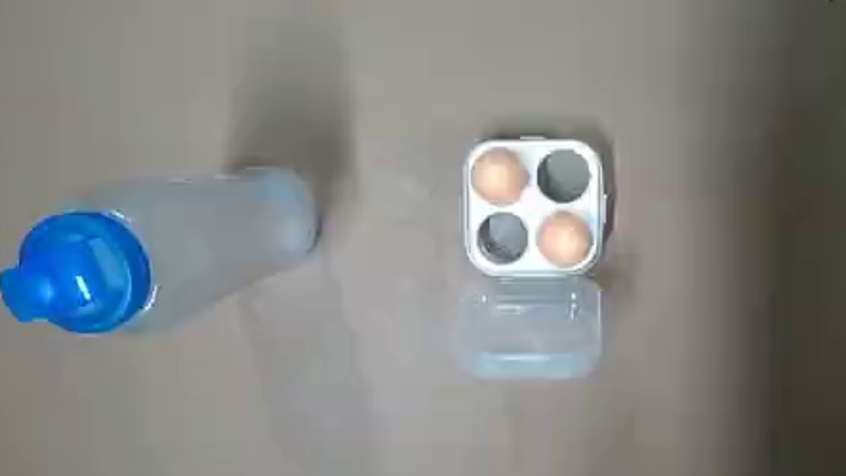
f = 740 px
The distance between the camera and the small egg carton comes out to 56.1 cm.
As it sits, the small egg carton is 3.9 cm tall.
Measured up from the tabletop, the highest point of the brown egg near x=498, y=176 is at 4.3 cm.
